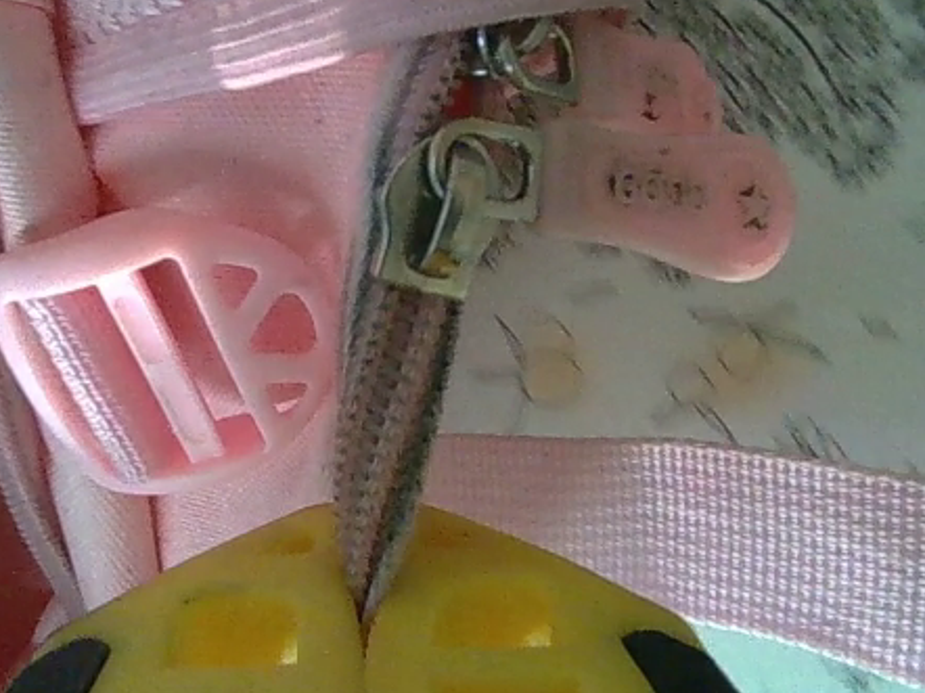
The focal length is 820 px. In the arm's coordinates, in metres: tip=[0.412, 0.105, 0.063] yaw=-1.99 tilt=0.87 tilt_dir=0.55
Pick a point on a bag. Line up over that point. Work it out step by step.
Bag: at (390, 423)
Spot straight below the gripper: (564, 462)
Gap right in the picture ≈ 0.014 m (measured in the arm's xy plane; from this camera angle, the point appears left of the landing spot)
Gap up in the picture ≈ 0.017 m
Picture right, in the arm's axes = (cos(yaw), sin(yaw)) = (cos(-1.99), sin(-1.99)) = (-0.407, -0.913)
Picture up, in the arm's axes = (-sin(yaw), cos(yaw)) = (0.913, -0.407)
Move = gap right * picture right + gap up * picture up = 0.014 * (-0.407, -0.913) + 0.017 * (0.913, -0.407) = (0.010, -0.020) m
New position = tip + move = (0.412, 0.105) + (0.010, -0.020) = (0.422, 0.085) m
Distance to move = sqrt(0.010^2 + (-0.020)^2) = 0.022 m
Lined up before the move (within 0.02 m)? 0.022 >= 0.02, so no
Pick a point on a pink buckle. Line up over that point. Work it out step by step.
Pink buckle: at (170, 338)
Spot straight below the gripper: (564, 462)
Gap right in the picture ≈ -0.015 m
Gap up in the picture ≈ 0.024 m
Picture right, in the arm's axes = (cos(yaw), sin(yaw)) = (cos(-1.99), sin(-1.99)) = (-0.407, -0.913)
Picture up, in the arm's axes = (-sin(yaw), cos(yaw)) = (0.913, -0.407)
Move = gap right * picture right + gap up * picture up = -0.015 * (-0.407, -0.913) + 0.024 * (0.913, -0.407) = (0.028, 0.004) m
New position = tip + move = (0.412, 0.105) + (0.028, 0.004) = (0.440, 0.109) m
Distance to move = sqrt(0.028^2 + 0.004^2) = 0.028 m
Lined up before the move (within 0.02 m)? 0.028 >= 0.02, so no
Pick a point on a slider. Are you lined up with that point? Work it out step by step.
Slider: at (457, 208)
Spot straight below the gripper: (564, 462)
Gap right in the picture ≈ 0.020 m (measured in the arm's xy plane; from this camera angle, the point appears left of the landing spot)
Gap up in the picture ≈ 0.037 m
Picture right, in the arm's axes = (cos(yaw), sin(yaw)) = (cos(-1.99), sin(-1.99)) = (-0.407, -0.913)
Picture up, in the arm's axes = (-sin(yaw), cos(yaw)) = (0.913, -0.407)
Move = gap right * picture right + gap up * picture up = 0.020 * (-0.407, -0.913) + 0.037 * (0.913, -0.407) = (0.026, -0.033) m
New position = tip + move = (0.412, 0.105) + (0.026, -0.033) = (0.438, 0.072) m
Distance to move = sqrt(0.026^2 + (-0.033)^2) = 0.042 m
Lined up (within 0.02 m)? 0.042 >= 0.02, so no
